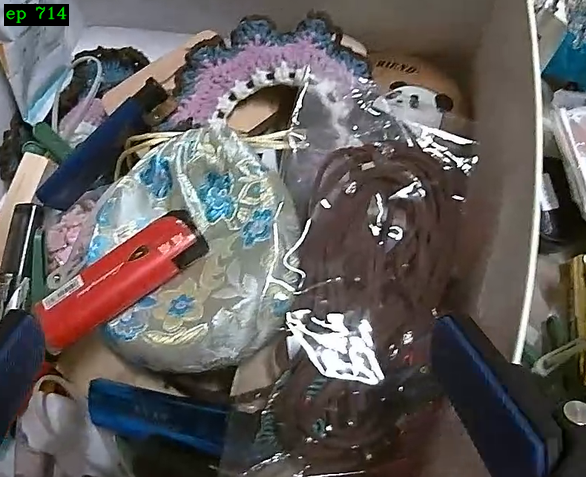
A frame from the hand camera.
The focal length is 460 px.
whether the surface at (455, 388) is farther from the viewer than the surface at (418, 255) no
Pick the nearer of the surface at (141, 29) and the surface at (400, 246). surface at (400, 246)
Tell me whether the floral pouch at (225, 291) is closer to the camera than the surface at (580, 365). yes
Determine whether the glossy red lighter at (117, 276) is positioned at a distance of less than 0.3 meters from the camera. yes
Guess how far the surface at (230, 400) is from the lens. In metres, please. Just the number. 0.154
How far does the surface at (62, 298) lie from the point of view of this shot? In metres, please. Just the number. 0.154
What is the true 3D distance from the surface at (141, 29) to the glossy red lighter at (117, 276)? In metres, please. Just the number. 0.188
